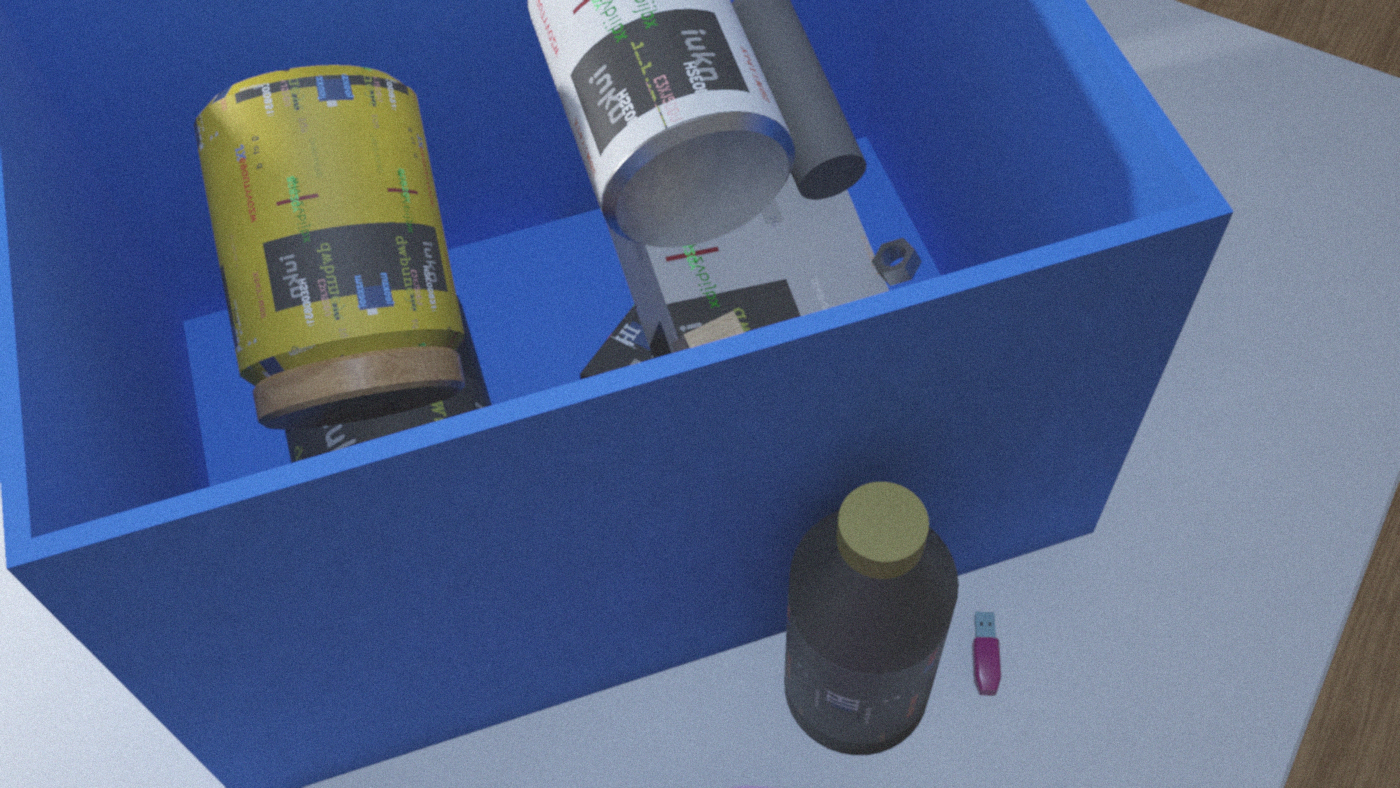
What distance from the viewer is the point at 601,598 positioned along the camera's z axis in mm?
528

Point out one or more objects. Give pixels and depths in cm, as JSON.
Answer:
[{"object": "jar", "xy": [330, 246], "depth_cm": 49.7}, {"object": "cylinder", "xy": [802, 99], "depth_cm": 57.0}]

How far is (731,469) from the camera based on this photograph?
48.0cm

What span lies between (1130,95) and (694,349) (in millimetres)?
177

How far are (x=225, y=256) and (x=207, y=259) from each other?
0.180m

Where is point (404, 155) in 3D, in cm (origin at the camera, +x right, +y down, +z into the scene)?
(-10.8, -8.7, 52.0)

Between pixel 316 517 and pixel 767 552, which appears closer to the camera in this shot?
pixel 316 517

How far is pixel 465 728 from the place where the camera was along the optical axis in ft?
1.923

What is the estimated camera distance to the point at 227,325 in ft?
2.319

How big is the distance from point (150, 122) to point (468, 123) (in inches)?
5.47

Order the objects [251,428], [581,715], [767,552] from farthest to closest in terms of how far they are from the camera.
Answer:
[251,428] → [581,715] → [767,552]

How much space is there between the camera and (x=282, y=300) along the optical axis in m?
0.496

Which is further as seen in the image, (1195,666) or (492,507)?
(1195,666)

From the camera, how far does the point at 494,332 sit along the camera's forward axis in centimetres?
70.0

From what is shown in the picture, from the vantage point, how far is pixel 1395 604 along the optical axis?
157.6 cm

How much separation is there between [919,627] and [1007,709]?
121 mm

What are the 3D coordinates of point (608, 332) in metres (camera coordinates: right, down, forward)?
(-0.045, -0.030, 0.697)

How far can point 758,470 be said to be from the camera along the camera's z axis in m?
0.487
